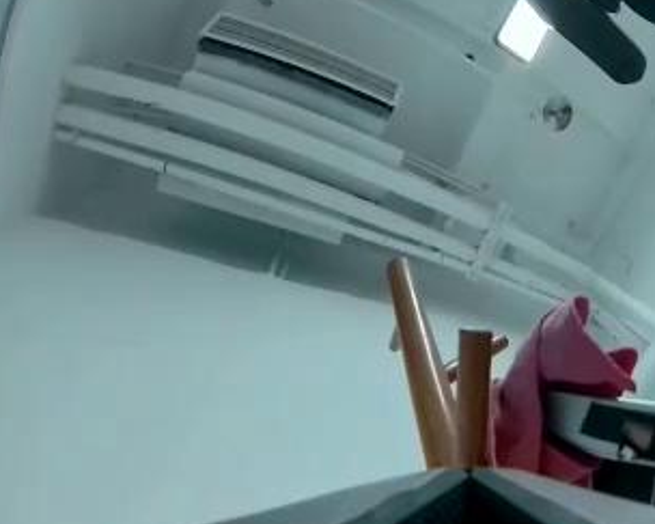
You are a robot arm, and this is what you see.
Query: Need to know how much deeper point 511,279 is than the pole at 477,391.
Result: Approximately 124 centimeters
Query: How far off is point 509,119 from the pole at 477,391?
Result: Approximately 187 centimeters
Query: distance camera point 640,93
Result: Approximately 136 centimeters
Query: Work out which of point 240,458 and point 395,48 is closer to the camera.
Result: Point 240,458
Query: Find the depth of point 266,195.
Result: Approximately 130 centimeters
